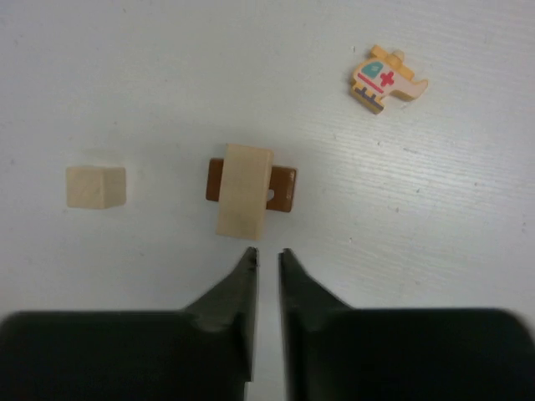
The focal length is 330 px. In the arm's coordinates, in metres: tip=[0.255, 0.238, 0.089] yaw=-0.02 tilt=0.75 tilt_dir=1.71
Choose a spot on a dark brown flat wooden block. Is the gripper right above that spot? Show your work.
Dark brown flat wooden block: pixel (284, 188)
Going straight down, the gripper lands at: (288, 219)
Gap right in the image ≈ 0.000 m
Gap up in the image ≈ 0.025 m
Image right, in the arm's axes = (cos(yaw), sin(yaw)) = (cos(-0.02), sin(-0.02)) = (1.000, -0.020)
Image up, in the arm's axes = (-sin(yaw), cos(yaw)) = (0.020, 1.000)
Move = gap right × image right + gap up × image up = 0.000 × (1.000, -0.020) + 0.025 × (0.020, 1.000) = (0.001, 0.025) m
New position = tip + move = (0.255, 0.238) + (0.001, 0.025) = (0.256, 0.263) m
Length of the move = √(0.001² + 0.025²) = 0.025 m
Lined up (within 0.02 m)? 0.025 ≥ 0.02, so no
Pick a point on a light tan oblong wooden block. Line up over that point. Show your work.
Light tan oblong wooden block: pixel (244, 190)
Going straight down, the gripper lands at: (288, 219)
Gap right in the image ≈ -0.023 m
Gap up in the image ≈ 0.025 m
Image right, in the arm's axes = (cos(yaw), sin(yaw)) = (cos(-0.02), sin(-0.02)) = (1.000, -0.020)
Image up, in the arm's axes = (-sin(yaw), cos(yaw)) = (0.020, 1.000)
Move = gap right × image right + gap up × image up = -0.023 × (1.000, -0.020) + 0.025 × (0.020, 1.000) = (-0.022, 0.025) m
New position = tip + move = (0.255, 0.238) + (-0.022, 0.025) = (0.233, 0.263) m
Length of the move = √((-0.022)² + 0.025²) = 0.033 m
Lined up already (within 0.02 m)? 0.033 ≥ 0.02, so no
